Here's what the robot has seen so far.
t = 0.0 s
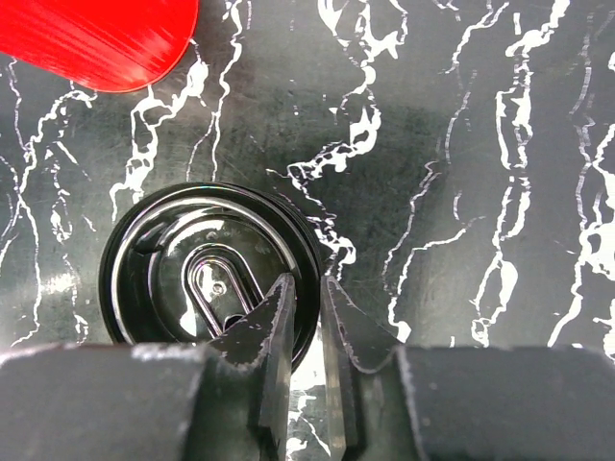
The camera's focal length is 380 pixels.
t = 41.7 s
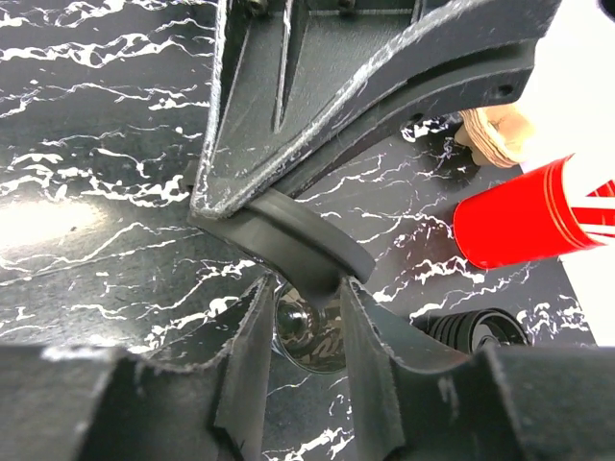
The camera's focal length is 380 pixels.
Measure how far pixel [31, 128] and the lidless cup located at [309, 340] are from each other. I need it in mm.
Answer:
332 mm
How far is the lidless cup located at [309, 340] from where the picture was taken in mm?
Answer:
394 mm
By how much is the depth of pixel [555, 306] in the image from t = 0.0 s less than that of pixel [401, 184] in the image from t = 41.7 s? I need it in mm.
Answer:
265 mm
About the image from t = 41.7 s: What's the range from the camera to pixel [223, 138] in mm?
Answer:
119 mm
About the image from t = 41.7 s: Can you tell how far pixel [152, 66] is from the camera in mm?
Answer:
398 mm
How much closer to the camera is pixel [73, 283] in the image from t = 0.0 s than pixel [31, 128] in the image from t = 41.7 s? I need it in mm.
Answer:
86 mm
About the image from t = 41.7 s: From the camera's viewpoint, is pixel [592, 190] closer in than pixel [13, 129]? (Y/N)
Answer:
N
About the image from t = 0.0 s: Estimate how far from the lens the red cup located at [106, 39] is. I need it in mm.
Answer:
174 mm
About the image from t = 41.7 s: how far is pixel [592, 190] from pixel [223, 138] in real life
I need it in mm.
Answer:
453 mm
